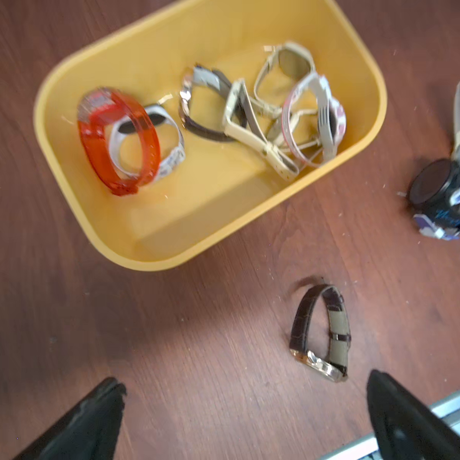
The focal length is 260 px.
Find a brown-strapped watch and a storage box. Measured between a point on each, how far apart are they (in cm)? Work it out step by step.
Brown-strapped watch: at (342, 336), depth: about 22.4 cm
Storage box: at (150, 229), depth: about 23.7 cm
Gap in the image plane: about 19.3 cm
Depth gap = 23.7 - 22.4 = 1.3 cm
Straight-line distance = sqrt(gap in the image plane^2 + depth gap^2) = sqrt(19.3^2 + 1.3^2) = 19.3 cm
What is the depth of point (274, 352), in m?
0.231
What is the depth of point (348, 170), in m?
0.259
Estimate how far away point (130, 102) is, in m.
0.208
